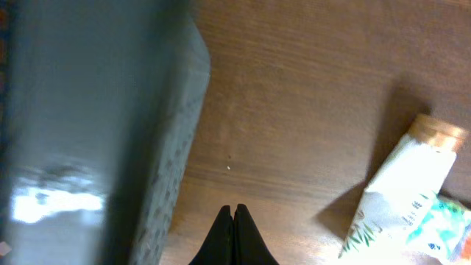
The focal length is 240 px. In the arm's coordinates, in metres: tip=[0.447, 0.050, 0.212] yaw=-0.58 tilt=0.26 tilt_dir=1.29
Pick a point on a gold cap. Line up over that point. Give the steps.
Gold cap: at (434, 132)
Spot straight below the gripper: (249, 124)
Offset right in the picture ≈ 0.201 m
Offset up in the picture ≈ 0.004 m
Picture right, in the arm's axes = (cos(yaw), sin(yaw)) = (cos(-0.58), sin(-0.58)) = (0.836, -0.548)
Picture up, in the arm's axes = (-sin(yaw), cos(yaw)) = (0.548, 0.836)
Move = offset right * picture right + offset up * picture up = 0.201 * (0.836, -0.548) + 0.004 * (0.548, 0.836) = (0.170, -0.107) m
Goal = tip + move = (0.447, 0.050) + (0.170, -0.107) = (0.617, -0.057) m
Distance to move = sqrt(0.170^2 + (-0.107)^2) = 0.201 m
Lined up before the move (within 0.02 m)? 0.201 >= 0.02, so no
